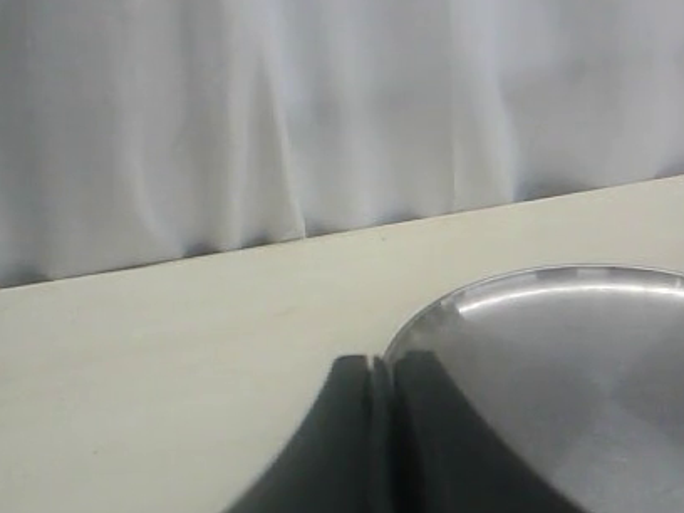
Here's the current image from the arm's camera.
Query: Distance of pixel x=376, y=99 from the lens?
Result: 26.1 inches
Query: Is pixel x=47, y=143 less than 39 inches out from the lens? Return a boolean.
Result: true
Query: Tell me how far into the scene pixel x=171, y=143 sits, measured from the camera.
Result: 25.6 inches
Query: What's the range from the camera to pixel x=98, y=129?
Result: 25.1 inches
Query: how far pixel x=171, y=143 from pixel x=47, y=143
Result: 3.6 inches
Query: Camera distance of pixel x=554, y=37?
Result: 26.1 inches
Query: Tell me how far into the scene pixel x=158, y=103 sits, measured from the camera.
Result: 25.0 inches
